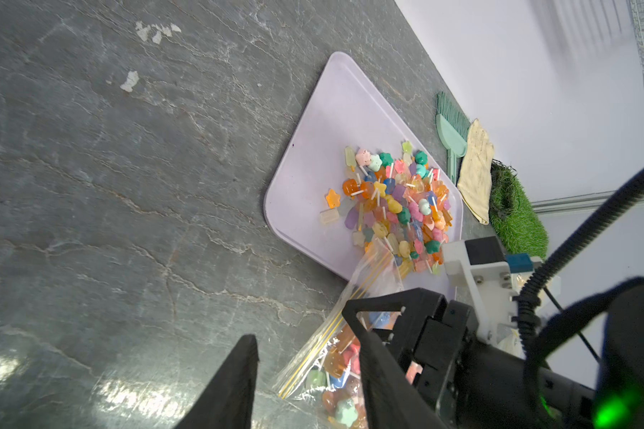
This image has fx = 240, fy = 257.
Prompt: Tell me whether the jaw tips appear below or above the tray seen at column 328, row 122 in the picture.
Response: below

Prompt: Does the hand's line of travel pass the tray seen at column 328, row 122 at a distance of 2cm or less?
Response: no

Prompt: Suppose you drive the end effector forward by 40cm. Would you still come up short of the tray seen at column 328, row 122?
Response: no

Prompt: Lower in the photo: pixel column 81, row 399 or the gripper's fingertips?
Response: pixel column 81, row 399

